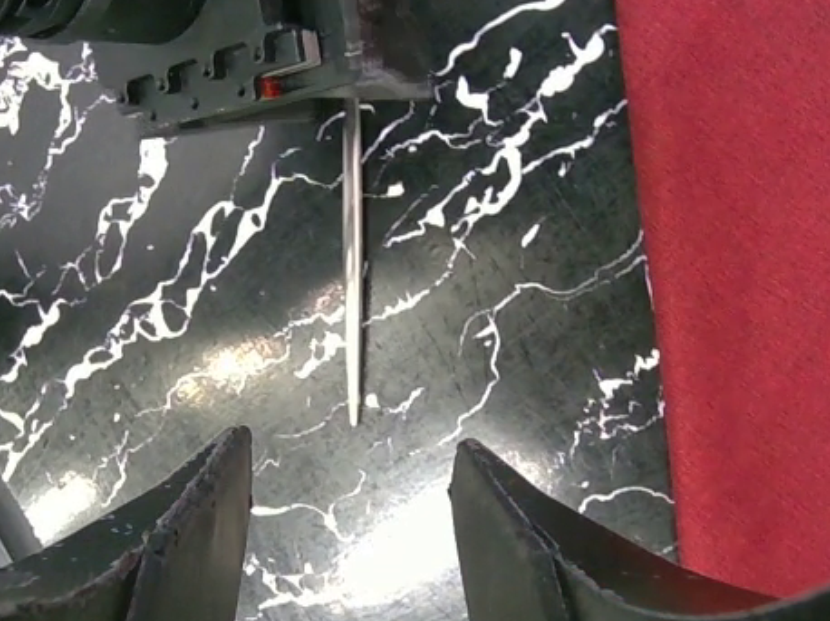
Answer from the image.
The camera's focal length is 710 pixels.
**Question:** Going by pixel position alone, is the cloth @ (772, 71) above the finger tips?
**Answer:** Yes.

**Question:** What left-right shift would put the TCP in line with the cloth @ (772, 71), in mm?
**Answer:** Roughly 151 mm right for the cloth @ (772, 71).

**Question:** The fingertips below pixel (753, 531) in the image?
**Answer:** No.

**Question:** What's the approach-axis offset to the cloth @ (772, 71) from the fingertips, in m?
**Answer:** Roughly 0.155 m ahead of the tips.

